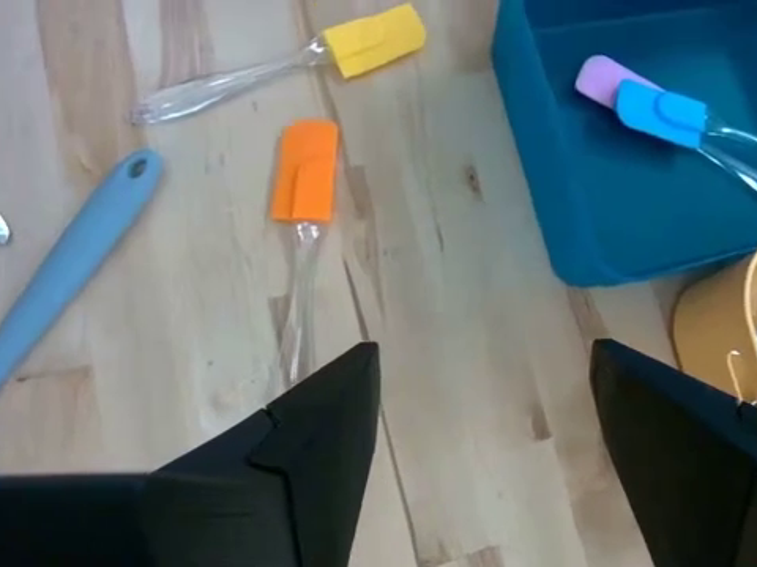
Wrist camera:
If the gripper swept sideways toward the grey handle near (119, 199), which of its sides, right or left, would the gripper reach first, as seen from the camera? right
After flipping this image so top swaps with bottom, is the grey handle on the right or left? left
